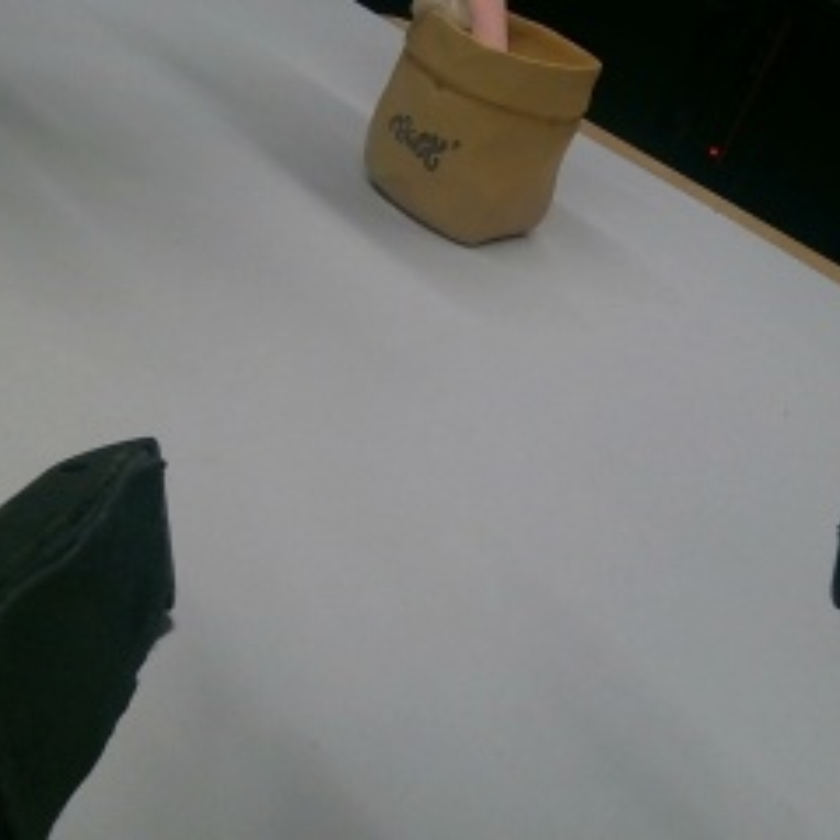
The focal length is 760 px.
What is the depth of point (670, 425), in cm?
25.7
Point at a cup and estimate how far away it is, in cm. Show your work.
Pixel: (481, 131)
Edges: (385, 85), (561, 154)
Apparent size = √((561 - 385)² + (154 - 85)²) = 189 px
Real size ≈ 7.8 cm
Depth = focal length · real size / apparent size = 760 · 7.8 / 189 = 31.4 cm
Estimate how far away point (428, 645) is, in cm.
16.4
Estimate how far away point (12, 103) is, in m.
0.308
